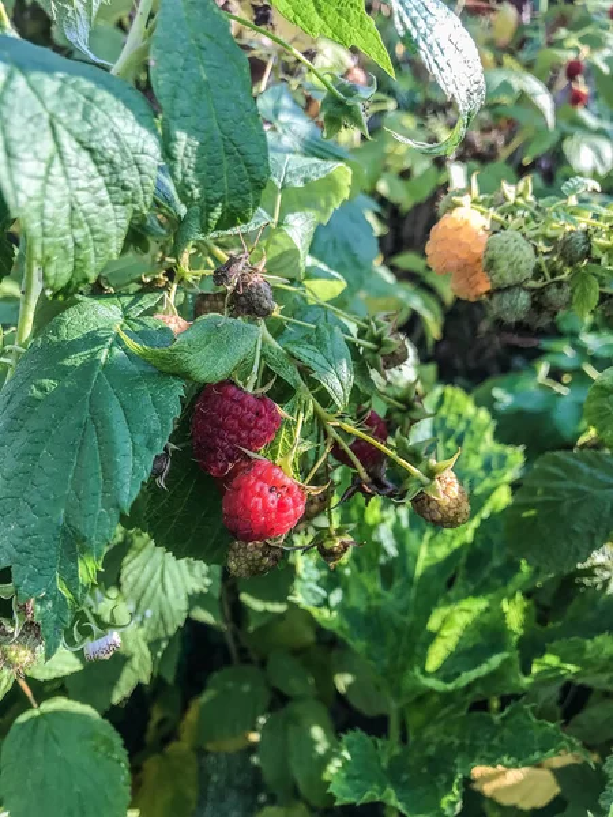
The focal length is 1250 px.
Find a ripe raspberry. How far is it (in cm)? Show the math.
Location: (461, 251)
Edges: (454, 210), (469, 300)
Span in the image = sqrt((469 - 454)^2 + (300 - 210)^2) = 91 px
Physical span: about 2.3 cm
Distance = focal length * physical span / span in the image = 1250 * 2.3 / 91 = 31.6 cm
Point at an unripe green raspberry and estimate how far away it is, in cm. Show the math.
Location: (508, 259)
Edges: (503, 287), (511, 230)
Span in the image = sqrt((511 - 503)^2 + (287 - 230)^2) = 58 px
Physical span: about 1.4 cm
Distance = focal length * physical span / span in the image = 1250 * 1.4 / 58 = 30.2 cm
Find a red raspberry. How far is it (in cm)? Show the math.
Location: (230, 425)
Edges: (196, 458), (263, 395)
Span in the image = sqrt((263 - 196)^2 + (458 - 395)^2) = 92 px
Physical span: about 1.9 cm
Distance = focal length * physical span / span in the image = 1250 * 1.9 / 92 = 25.8 cm
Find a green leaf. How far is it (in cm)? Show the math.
Location: (203, 349)
Edges: (143, 360), (256, 339)
Span in the image = sqrt((256 - 143)^2 + (360 - 339)^2) = 115 px
Physical span: about 2.3 cm
Distance = focal length * physical span / span in the image = 1250 * 2.3 / 115 = 25.0 cm
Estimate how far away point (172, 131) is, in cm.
22.7
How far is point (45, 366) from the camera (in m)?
0.258
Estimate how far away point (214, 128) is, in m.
0.232
